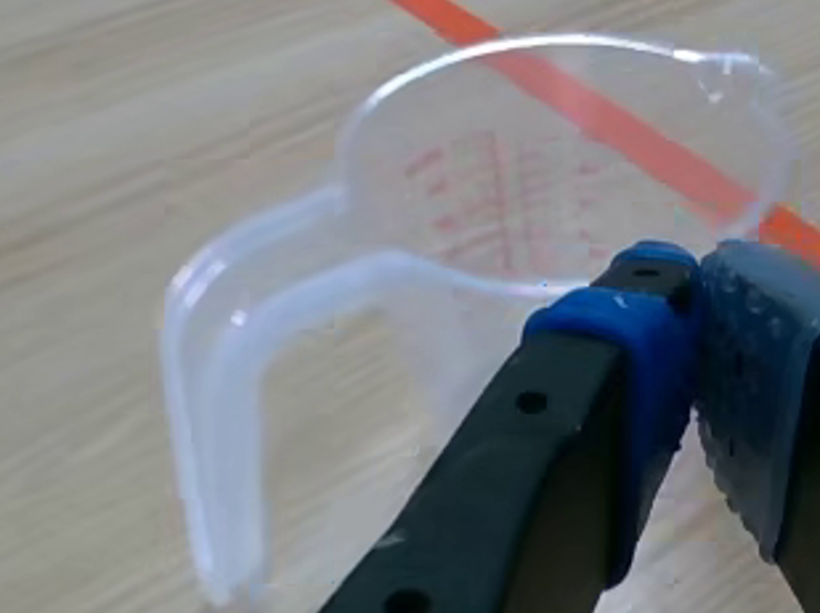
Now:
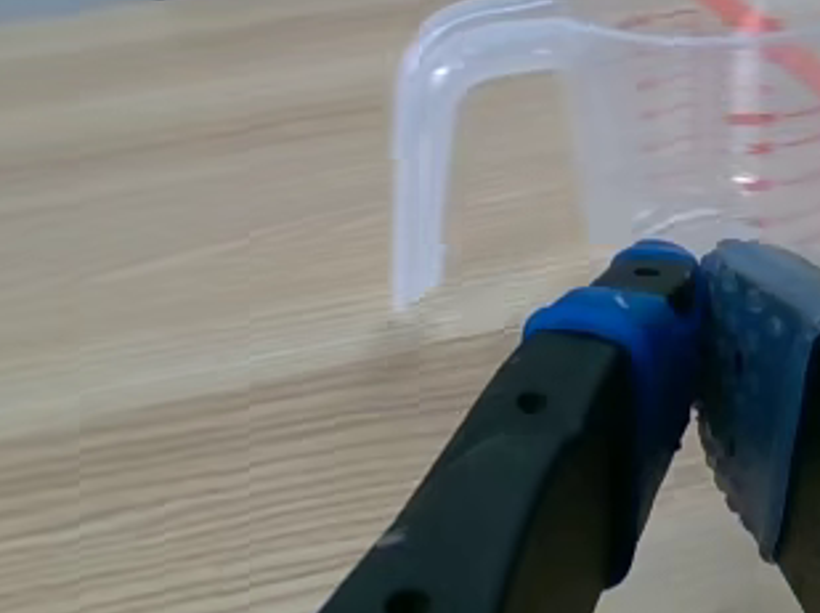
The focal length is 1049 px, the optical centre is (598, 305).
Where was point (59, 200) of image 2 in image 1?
out of view
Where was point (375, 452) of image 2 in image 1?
out of view
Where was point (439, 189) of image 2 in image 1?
[254, 459]
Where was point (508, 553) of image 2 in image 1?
on the gripper
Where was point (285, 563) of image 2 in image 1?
out of view
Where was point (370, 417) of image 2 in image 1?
out of view
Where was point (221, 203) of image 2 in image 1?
out of view
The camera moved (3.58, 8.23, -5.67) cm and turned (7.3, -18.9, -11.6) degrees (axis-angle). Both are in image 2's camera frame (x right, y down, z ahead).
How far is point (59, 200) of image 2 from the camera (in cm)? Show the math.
In image 1: out of view, so can't triangulate
Depth ≈ 38.3 cm
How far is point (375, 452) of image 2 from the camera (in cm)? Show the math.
In image 1: out of view, so can't triangulate
Depth ≈ 25.2 cm
